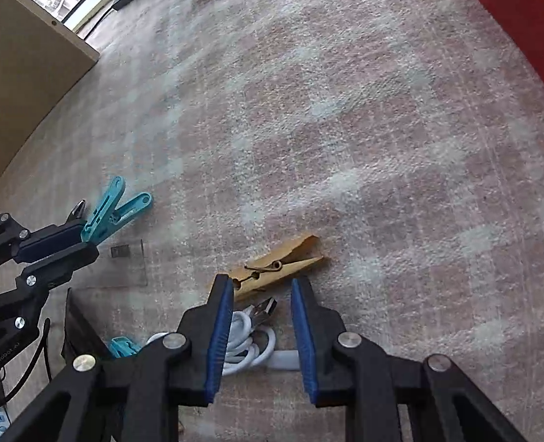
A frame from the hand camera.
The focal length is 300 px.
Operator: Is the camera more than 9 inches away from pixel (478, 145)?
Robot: No
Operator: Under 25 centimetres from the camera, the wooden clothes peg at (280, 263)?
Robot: Yes
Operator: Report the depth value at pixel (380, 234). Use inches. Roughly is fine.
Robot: 5 inches
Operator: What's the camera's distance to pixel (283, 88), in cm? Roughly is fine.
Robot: 15 centimetres
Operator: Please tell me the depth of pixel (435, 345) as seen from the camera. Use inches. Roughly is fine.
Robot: 4 inches
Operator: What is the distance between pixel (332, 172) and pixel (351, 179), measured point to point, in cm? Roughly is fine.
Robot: 1 centimetre
